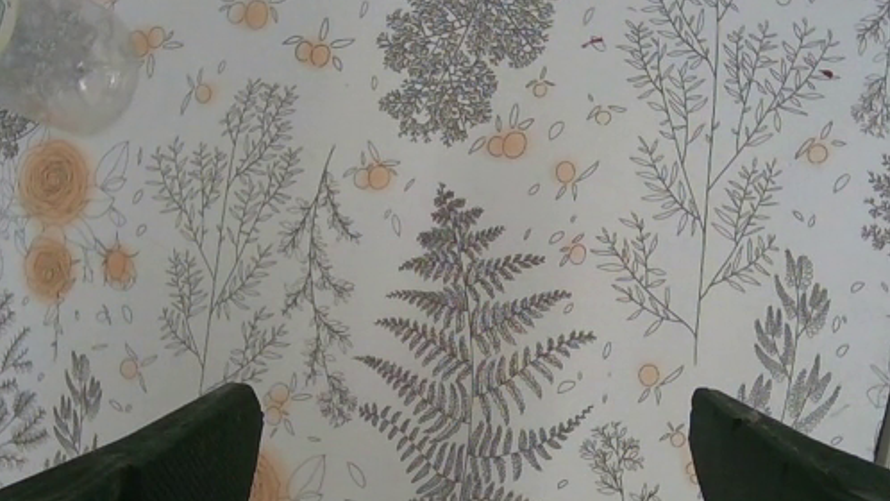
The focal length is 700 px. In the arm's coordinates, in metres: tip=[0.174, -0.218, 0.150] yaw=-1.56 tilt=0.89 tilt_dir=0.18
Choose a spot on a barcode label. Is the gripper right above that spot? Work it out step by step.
Barcode label: pixel (8, 8)
Spot straight below the gripper: (545, 359)
Error right in the picture ≈ -0.186 m
Error up in the picture ≈ 0.130 m
Picture right, in the arm's axes = (cos(yaw), sin(yaw)) = (cos(-1.56), sin(-1.56)) = (0.011, -1.000)
Picture up, in the arm's axes = (-sin(yaw), cos(yaw)) = (1.000, 0.011)
Move = error right × picture right + error up × picture up = -0.186 × (0.011, -1.000) + 0.130 × (1.000, 0.011) = (0.128, 0.187) m
Target = tip + move = (0.174, -0.218) + (0.128, 0.187) = (0.302, -0.031) m
Distance to move = √(0.128² + 0.187²) = 0.227 m
Lined up (within 0.02 m)? 0.227 ≥ 0.02, so no
